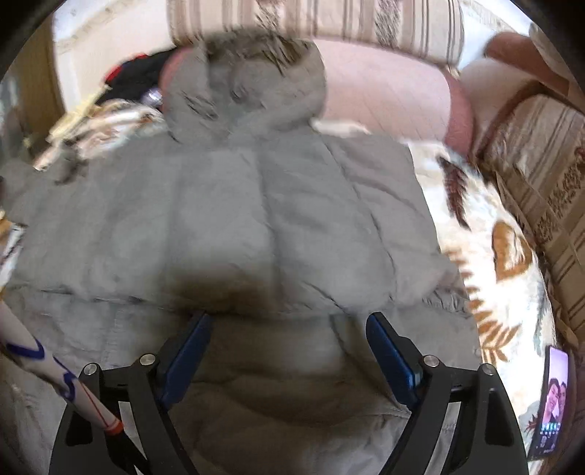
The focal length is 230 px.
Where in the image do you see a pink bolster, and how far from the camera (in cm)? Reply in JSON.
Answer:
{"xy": [384, 95], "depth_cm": 34.9}

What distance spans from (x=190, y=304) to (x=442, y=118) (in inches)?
22.28

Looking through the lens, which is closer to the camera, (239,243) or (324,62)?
(239,243)

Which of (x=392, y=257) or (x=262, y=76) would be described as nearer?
(x=392, y=257)

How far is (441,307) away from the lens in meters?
0.137

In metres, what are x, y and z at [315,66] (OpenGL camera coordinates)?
(0.043, 0.306, -0.273)

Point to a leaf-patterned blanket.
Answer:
(505, 255)

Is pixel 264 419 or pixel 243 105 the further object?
pixel 243 105

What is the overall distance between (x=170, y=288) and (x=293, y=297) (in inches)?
2.92

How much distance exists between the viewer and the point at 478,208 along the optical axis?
25.6 cm

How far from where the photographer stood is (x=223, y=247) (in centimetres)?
13.3

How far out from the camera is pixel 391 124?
38.8 centimetres

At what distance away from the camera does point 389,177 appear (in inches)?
6.84

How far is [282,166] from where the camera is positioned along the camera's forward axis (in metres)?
0.186

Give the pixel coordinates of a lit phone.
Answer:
[553, 398]

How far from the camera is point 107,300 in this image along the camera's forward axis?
0.119m

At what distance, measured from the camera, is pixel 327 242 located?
13.8 centimetres

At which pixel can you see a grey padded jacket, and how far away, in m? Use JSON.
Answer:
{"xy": [255, 204], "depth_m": 0.159}

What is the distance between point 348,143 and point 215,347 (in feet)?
0.691

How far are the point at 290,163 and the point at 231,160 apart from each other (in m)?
0.054

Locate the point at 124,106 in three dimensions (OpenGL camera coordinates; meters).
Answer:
(-0.466, 0.412, -0.401)
